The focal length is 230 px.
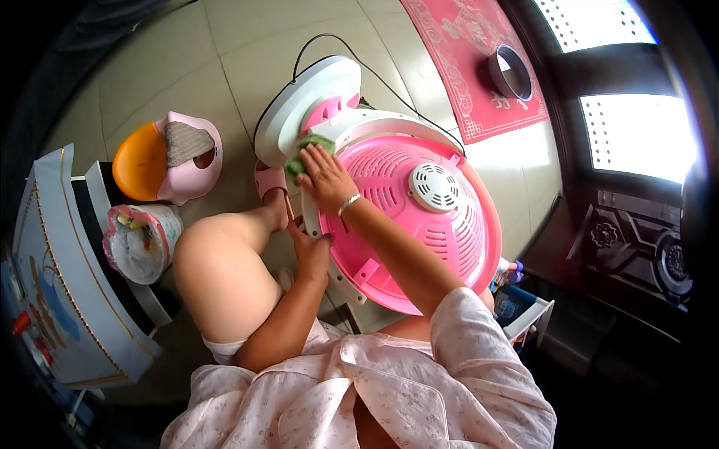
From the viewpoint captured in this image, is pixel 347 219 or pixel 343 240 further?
pixel 343 240

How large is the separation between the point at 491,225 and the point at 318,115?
1.779 ft

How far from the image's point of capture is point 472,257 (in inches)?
18.54

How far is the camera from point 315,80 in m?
0.428

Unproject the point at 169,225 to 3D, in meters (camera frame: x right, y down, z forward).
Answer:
(-0.542, 0.014, 0.542)

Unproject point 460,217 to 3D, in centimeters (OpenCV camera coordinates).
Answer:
(23.6, -0.7, 45.2)

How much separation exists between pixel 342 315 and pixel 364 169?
2.014 feet

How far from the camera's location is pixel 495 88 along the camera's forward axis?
2.860 ft

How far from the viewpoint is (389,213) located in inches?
17.25

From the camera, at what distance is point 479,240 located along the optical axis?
485mm

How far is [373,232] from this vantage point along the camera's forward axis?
35.3 cm

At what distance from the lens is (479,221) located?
49.4cm

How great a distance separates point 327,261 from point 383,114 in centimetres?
41.5

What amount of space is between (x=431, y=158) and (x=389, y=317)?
28.09 inches

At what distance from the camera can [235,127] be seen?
0.643 meters

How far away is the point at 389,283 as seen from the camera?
1.483 feet

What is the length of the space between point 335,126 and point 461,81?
0.761 m

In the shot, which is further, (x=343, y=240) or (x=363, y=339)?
(x=343, y=240)

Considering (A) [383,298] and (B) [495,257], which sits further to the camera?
(B) [495,257]

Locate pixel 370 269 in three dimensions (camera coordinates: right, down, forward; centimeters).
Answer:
(4.1, 9.2, 43.0)

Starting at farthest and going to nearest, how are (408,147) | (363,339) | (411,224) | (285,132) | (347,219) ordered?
(408,147), (285,132), (411,224), (347,219), (363,339)

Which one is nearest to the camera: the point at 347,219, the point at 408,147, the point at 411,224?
the point at 347,219

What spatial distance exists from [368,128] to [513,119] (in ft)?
3.395
